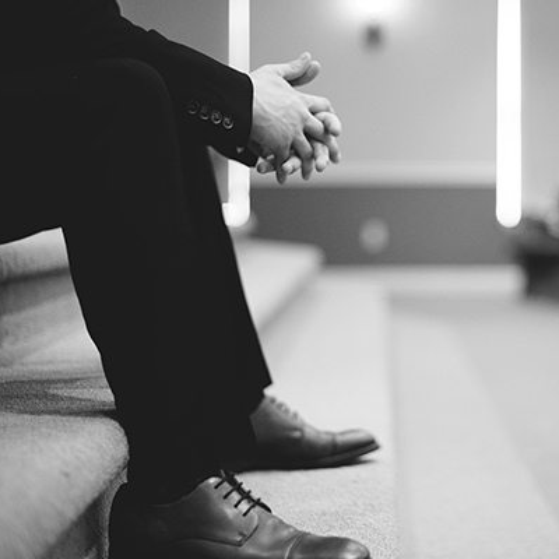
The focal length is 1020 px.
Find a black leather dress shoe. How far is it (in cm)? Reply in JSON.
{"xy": [299, 442], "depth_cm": 138.7}
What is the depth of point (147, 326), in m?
1.022
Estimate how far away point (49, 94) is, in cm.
101.3
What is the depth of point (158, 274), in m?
1.032
